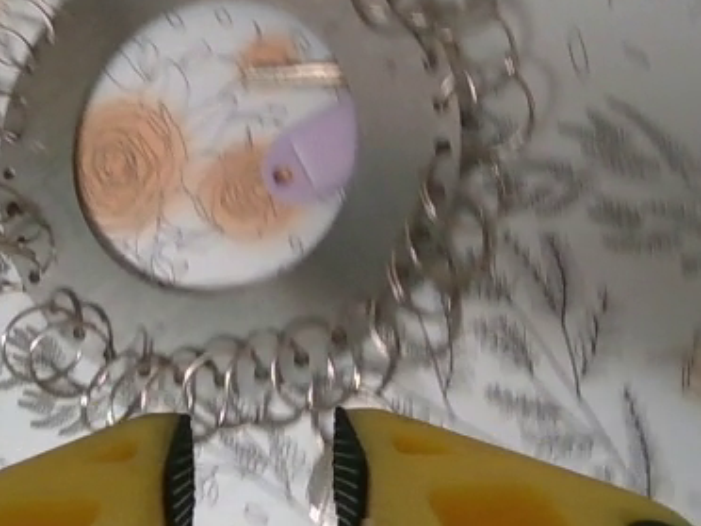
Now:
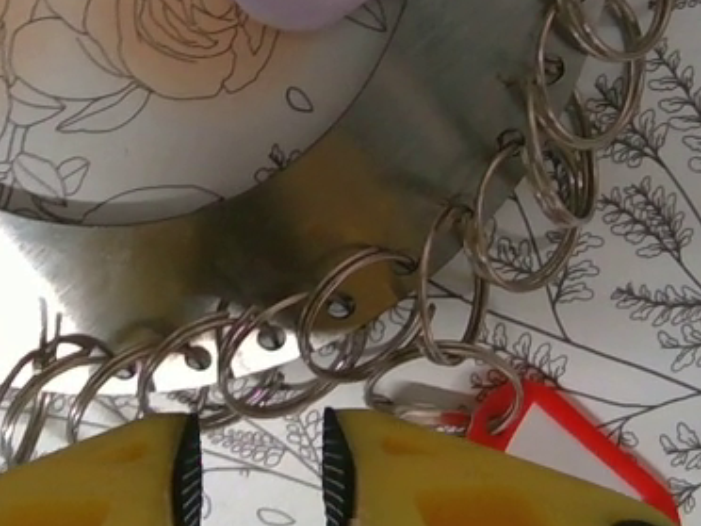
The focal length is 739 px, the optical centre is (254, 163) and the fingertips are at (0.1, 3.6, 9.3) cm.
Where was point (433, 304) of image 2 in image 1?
[361, 370]
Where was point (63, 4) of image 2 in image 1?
[190, 186]
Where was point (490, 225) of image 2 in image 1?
[398, 323]
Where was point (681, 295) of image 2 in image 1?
[535, 398]
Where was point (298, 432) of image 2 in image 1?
[276, 447]
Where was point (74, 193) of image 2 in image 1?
[177, 278]
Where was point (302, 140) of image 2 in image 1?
[293, 261]
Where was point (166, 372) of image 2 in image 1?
[202, 384]
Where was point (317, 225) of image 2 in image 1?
[294, 307]
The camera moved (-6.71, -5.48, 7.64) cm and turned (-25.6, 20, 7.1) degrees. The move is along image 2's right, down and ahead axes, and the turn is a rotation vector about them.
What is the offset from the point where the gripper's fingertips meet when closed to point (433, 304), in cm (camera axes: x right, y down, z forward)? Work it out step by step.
Match in image 1: (361, 370)
Lens distortion: small
With the camera's turn undone = (361, 370) rotated by (25.6, -20, -7.1) degrees = (101, 33)
Disparity in x = 101 - 433 = -332 px
Pixels from centre = 101 - 254 = -153 px
Depth = (focal length × move right - pixels from centre × move ahead) / disparity = (739 × (-6.71) - (-153) × 7.64) / (-332) = (-4958.69 - (-1168.92)) / (-332) = -3789.77 / (-332) = 11.4 cm
Right of the camera = (x - centre x) × depth / focal length = (433 - 254) × 11.4 / 739 = 2.8 cm
Down from the camera = (y - centre y) × depth / focal length = (304 - 163) × 11.4 / 739 = 2.2 cm
Offset = (right, down, depth) - fingertips = (2.8, 2.2, 11.4) - (0.1, 3.6, 9.3) = (2.7, -1.4, 2.1) cm
Between the fingers? no
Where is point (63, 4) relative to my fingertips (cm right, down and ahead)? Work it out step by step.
Match in image 1: (190, 186)
Lens distortion: small
With the camera's turn undone = (190, 186) rotated by (25.6, -20, -7.1) degrees = (-134, -154)
Disparity in x = -134 - 63 = -197 px
Pixels from centre = -134 - 254 = -388 px
Depth = (focal length × move right - pixels from centre × move ahead) / disparity = (739 × (-6.71) - (-388) × 7.64) / (-197) = (-4958.69 - (-2964.32)) / (-197) = -1994.37 / (-197) = 10.1 cm
Right of the camera = (x - centre x) × depth / focal length = (63 - 254) × 10.1 / 739 = -2.6 cm
Down from the camera = (y - centre y) × depth / focal length = (4 - 163) × 10.1 / 739 = -2.2 cm
Offset = (right, down, depth) - fingertips = (-2.6, -2.2, 10.1) - (0.1, 3.6, 9.3) = (-2.7, -5.8, 0.8) cm
Between the fingers? no
